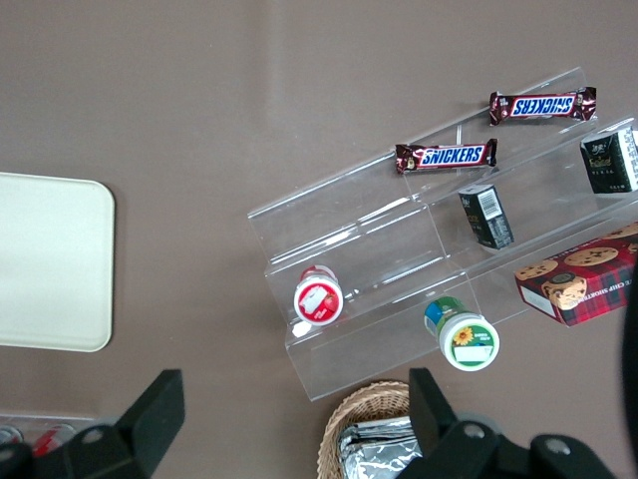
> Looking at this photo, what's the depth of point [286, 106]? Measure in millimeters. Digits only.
561
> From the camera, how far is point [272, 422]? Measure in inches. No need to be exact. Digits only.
24
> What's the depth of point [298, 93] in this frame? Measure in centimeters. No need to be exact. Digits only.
56
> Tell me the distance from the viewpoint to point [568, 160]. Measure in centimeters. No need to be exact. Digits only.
56
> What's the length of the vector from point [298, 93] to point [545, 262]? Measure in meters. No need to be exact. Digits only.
0.38
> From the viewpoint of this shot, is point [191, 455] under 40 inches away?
yep
